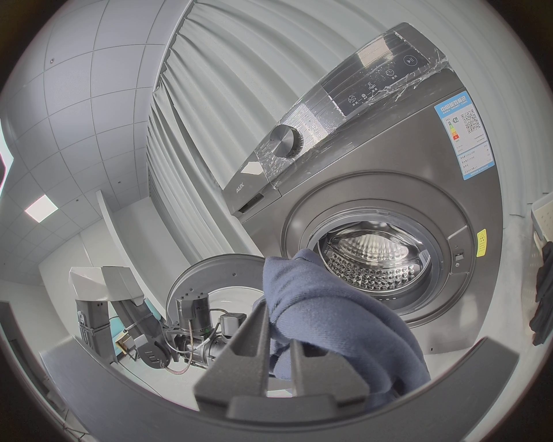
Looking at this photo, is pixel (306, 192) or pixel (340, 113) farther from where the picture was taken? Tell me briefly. The farther one is pixel (306, 192).
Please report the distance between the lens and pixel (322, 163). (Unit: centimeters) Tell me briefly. That's 23.8 centimetres.
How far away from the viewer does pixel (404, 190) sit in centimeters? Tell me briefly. Maybe 18.6 centimetres.
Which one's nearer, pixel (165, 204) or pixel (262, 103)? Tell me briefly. It looks like pixel (262, 103) is nearer.
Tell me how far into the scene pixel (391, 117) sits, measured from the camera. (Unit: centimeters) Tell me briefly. Roughly 14.6 centimetres.
